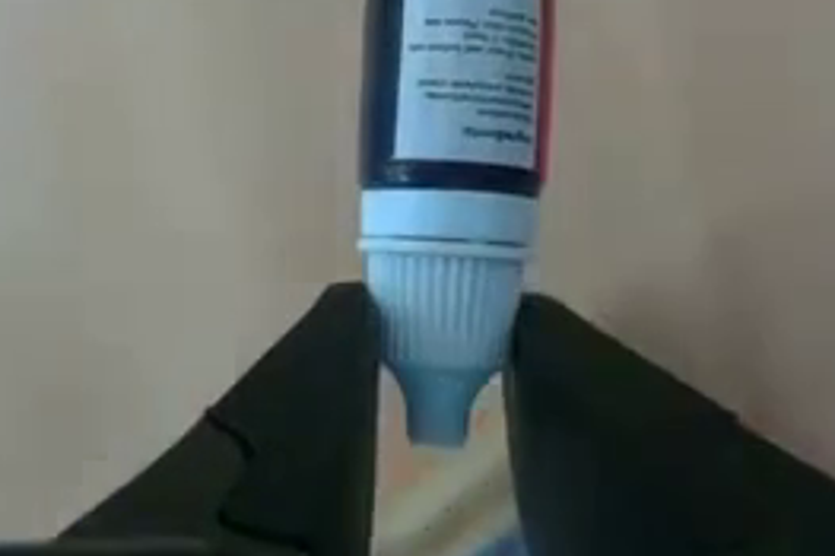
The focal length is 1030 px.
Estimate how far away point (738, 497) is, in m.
0.064
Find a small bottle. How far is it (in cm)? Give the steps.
Pixel: (458, 1)
Opposite edges: (363, 192), (535, 200)
Size in the image = √((535 − 363)² + (200 − 192)²) = 172 px
Real size ≈ 1.6 cm
Distance = focal length × real size / size in the image = 1030 × 1.6 / 172 = 9.6 cm
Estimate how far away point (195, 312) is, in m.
0.191
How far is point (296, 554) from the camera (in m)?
0.056
